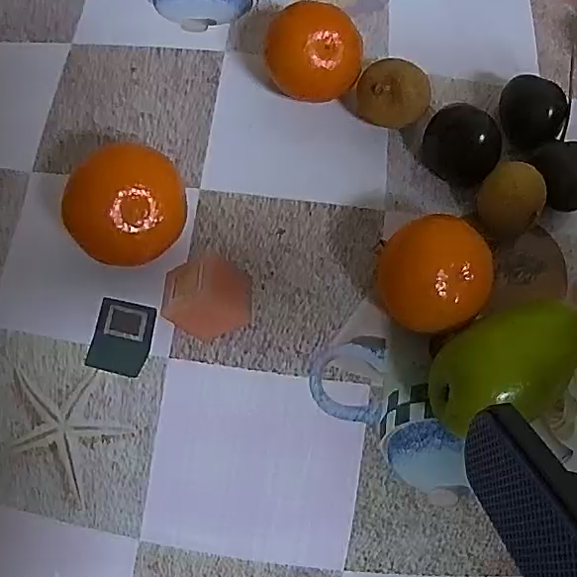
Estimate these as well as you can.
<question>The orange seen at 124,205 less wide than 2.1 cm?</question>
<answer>no</answer>
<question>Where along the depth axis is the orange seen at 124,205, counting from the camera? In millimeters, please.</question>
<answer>Depth: 188 mm.</answer>
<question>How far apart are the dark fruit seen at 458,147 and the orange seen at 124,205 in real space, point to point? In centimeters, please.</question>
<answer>It's about 11.4 cm.</answer>
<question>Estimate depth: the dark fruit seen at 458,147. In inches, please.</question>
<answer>About 7.7 in.</answer>
